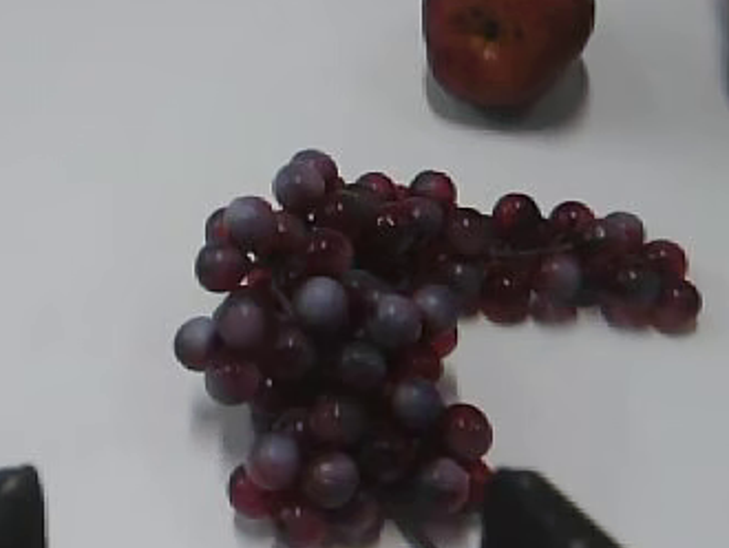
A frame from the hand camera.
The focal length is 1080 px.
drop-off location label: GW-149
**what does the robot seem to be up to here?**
reaching to pick something up

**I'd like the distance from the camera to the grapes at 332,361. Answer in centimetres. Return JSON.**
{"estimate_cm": 34.4}

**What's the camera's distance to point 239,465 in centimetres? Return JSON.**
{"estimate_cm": 35.9}

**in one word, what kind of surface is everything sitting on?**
table

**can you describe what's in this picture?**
a bunch of dark red and purple grapes lies on a plain white surface between two dark gripper tips, with a reddish round fruit partly visible at the top.

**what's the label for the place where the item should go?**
GW-149

